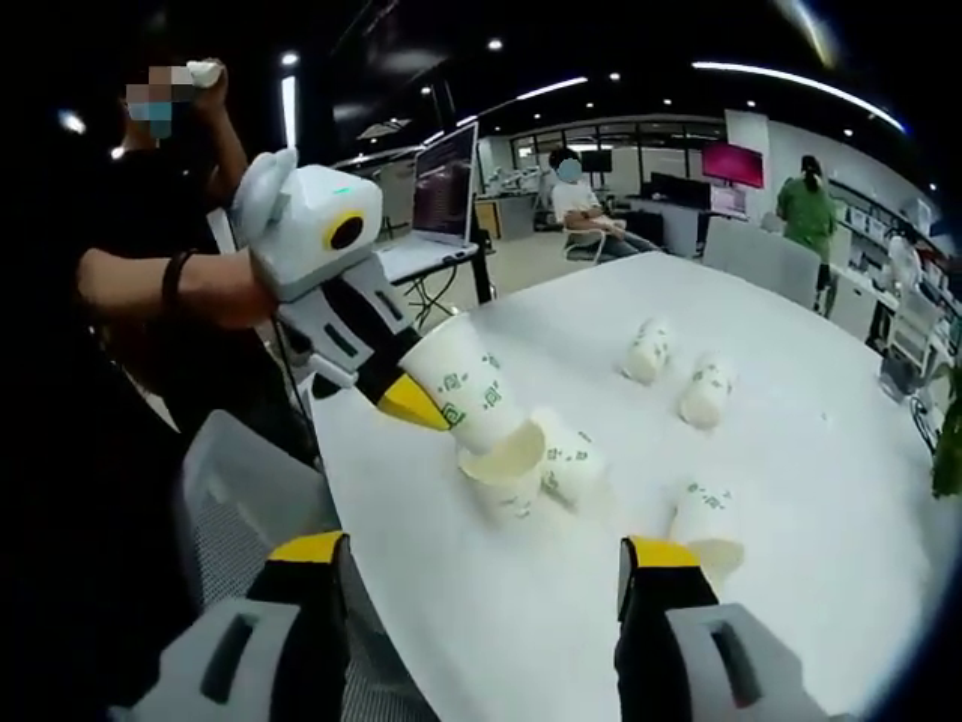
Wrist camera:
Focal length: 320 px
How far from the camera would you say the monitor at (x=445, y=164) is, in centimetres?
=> 54.1 cm.
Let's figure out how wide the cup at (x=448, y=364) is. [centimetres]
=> 4.7 cm.
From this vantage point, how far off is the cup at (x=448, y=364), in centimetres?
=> 18.9 cm.
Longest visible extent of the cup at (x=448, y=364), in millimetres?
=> 82 mm.
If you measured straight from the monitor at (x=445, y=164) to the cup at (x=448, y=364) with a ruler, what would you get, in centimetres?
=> 57.3 cm.
